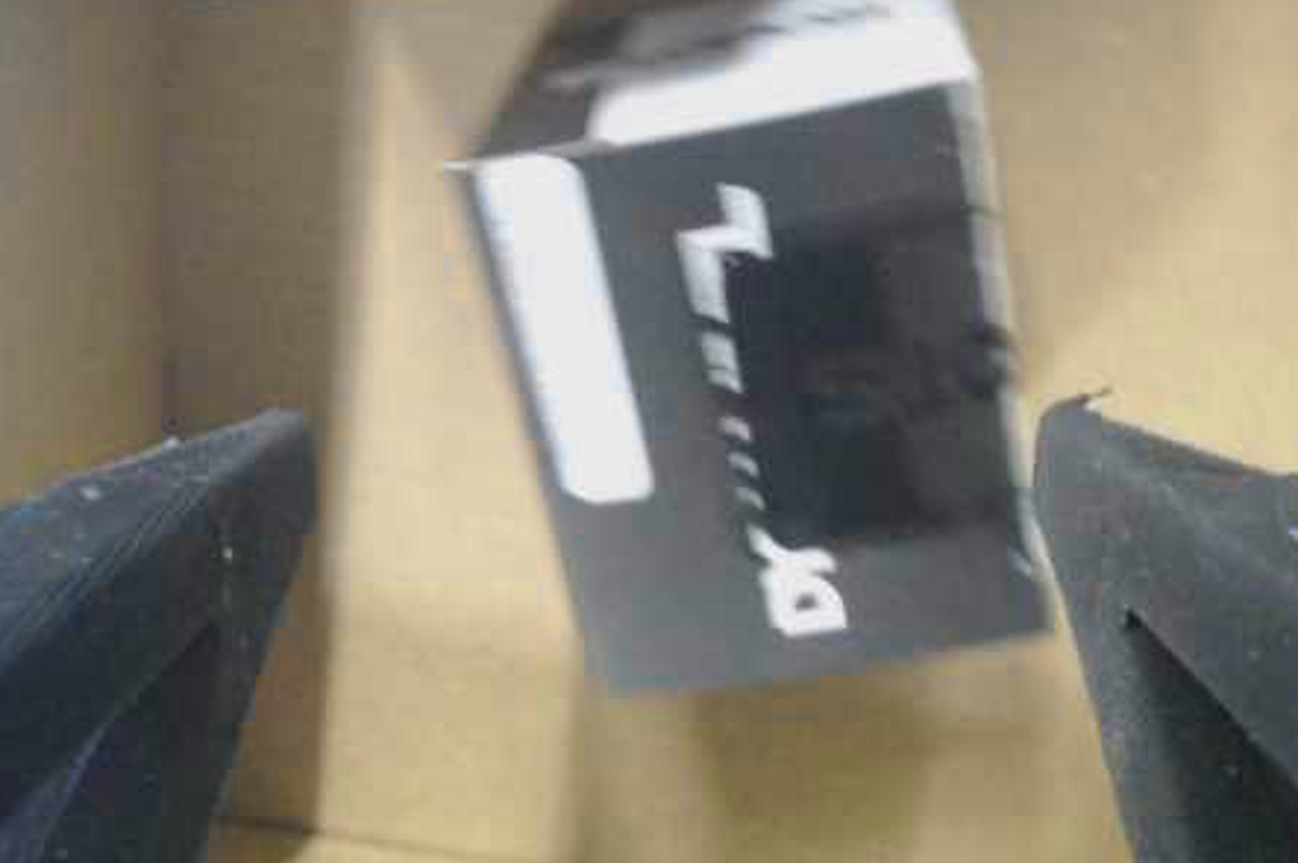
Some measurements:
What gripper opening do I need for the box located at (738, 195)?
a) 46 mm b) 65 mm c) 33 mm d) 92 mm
a
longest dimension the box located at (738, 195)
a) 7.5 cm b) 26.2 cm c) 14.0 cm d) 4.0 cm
a
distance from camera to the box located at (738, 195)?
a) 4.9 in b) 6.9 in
b
